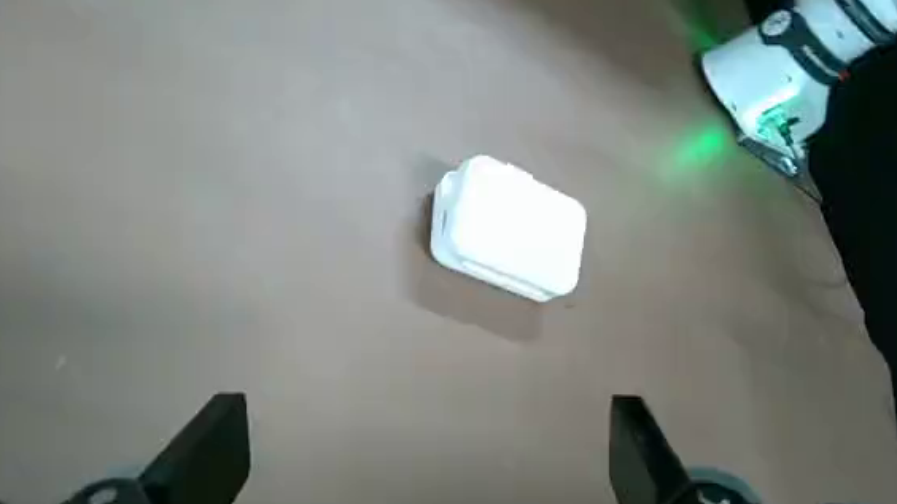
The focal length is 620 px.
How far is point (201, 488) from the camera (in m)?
0.117
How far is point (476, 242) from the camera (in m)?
0.404
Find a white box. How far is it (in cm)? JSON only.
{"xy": [506, 228], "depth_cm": 41.7}
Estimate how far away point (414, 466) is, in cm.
34.5
